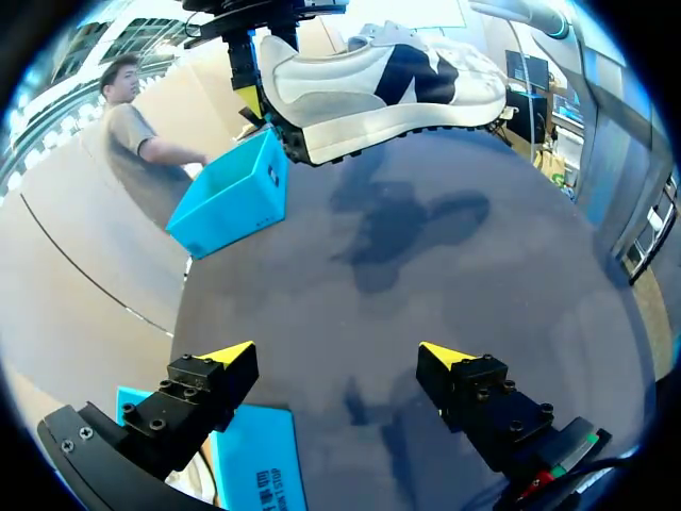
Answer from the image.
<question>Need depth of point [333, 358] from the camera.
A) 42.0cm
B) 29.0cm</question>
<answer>B</answer>
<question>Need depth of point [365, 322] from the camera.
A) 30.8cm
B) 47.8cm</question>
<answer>A</answer>
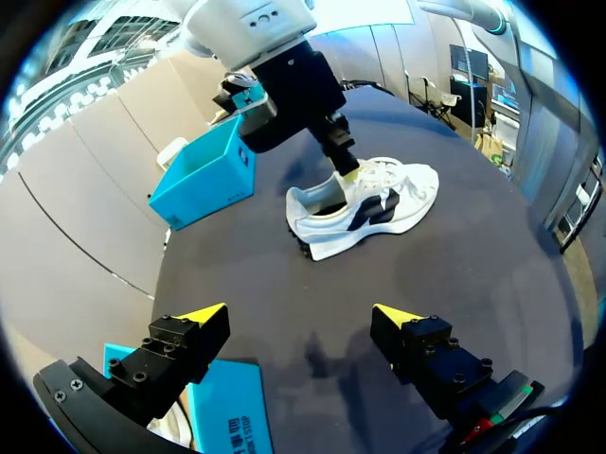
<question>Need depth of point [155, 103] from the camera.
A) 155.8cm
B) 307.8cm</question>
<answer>A</answer>
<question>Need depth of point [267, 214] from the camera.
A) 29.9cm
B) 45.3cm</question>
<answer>B</answer>
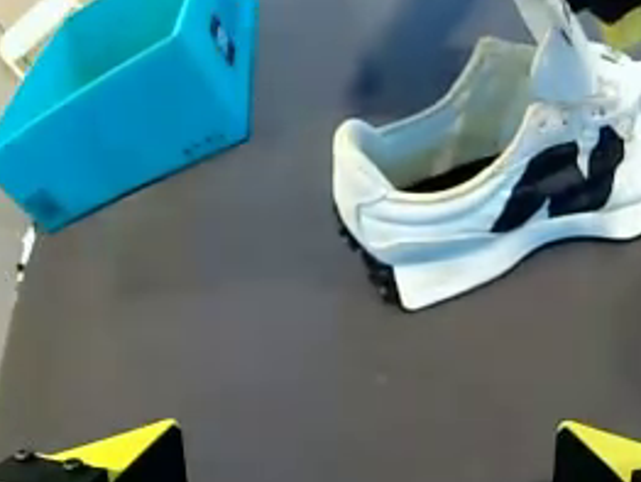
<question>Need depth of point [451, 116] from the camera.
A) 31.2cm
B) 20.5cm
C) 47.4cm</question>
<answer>A</answer>
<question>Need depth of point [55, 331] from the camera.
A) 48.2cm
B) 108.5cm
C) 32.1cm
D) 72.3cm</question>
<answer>A</answer>
